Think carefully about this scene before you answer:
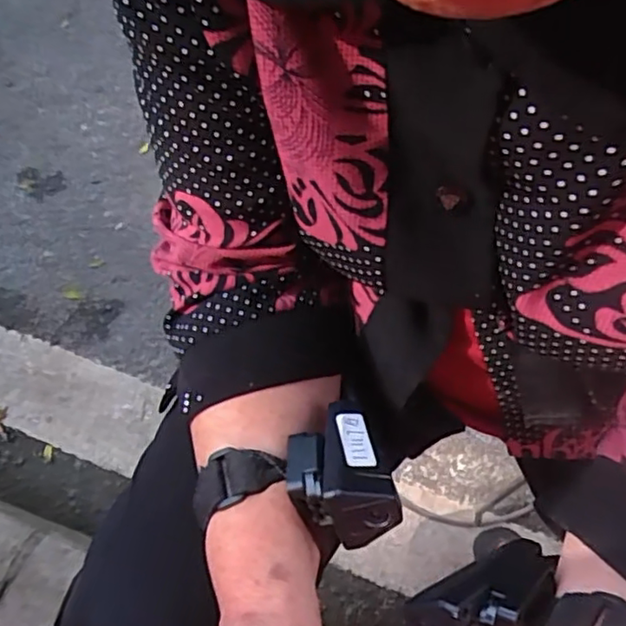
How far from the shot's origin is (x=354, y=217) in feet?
0.888

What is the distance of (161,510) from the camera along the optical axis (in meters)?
0.327

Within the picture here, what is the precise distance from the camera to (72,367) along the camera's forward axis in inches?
42.02

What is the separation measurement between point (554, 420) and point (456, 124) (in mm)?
208

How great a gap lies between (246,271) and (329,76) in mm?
130

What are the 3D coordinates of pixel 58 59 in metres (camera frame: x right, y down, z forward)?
(-0.532, -0.531, 1.313)

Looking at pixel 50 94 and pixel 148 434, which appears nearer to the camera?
pixel 148 434

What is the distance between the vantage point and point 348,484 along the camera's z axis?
0.261 m

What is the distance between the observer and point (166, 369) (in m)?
1.055

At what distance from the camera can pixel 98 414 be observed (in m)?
1.029

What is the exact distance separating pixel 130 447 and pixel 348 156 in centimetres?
85.3

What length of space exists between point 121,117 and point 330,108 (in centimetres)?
116.5

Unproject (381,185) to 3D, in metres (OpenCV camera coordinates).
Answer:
(0.029, -0.054, 0.267)

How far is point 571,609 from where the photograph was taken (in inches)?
9.54

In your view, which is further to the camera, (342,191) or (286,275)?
(286,275)

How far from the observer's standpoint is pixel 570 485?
32.9 cm

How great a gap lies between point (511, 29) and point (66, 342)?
3.388ft

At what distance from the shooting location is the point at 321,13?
0.232 m

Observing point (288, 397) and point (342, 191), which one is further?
point (288, 397)

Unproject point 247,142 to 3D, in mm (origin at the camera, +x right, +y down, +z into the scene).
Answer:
(-31, -81, 298)

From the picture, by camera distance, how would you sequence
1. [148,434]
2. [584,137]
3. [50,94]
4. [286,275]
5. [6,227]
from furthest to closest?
[50,94]
[6,227]
[148,434]
[286,275]
[584,137]

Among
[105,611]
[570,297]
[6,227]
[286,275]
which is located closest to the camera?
[570,297]

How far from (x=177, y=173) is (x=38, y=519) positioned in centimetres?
75.4
